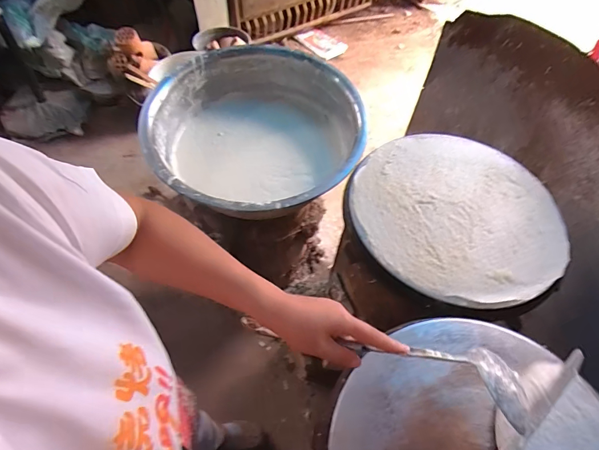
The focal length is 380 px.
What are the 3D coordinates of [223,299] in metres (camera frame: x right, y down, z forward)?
(-0.085, 0.083, 0.417)

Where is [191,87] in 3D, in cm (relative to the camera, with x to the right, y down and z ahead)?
(-32.2, -41.1, 112.5)

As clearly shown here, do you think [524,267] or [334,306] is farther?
[524,267]

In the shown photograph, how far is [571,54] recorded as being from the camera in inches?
31.12

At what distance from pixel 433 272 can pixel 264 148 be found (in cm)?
65.2

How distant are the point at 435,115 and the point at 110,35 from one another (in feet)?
6.96

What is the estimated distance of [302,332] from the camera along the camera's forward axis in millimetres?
403

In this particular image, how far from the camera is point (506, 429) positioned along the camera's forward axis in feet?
1.48

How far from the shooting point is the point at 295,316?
1.332ft

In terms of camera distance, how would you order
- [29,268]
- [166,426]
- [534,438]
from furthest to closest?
[534,438] > [166,426] > [29,268]

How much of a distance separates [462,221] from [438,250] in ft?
0.27

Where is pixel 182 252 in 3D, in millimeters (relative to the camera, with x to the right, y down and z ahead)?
(-126, 30, 406)

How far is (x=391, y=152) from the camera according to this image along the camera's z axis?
0.74 meters

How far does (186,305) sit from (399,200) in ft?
3.61

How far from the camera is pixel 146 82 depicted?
4.275 feet

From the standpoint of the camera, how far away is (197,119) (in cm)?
116.5

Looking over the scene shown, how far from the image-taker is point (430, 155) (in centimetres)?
74.2

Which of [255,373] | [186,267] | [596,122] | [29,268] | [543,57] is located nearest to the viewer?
[29,268]

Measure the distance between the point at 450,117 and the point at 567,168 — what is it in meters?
0.37

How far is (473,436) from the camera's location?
0.46 m

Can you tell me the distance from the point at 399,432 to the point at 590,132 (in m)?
0.72

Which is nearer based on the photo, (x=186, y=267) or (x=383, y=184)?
(x=186, y=267)
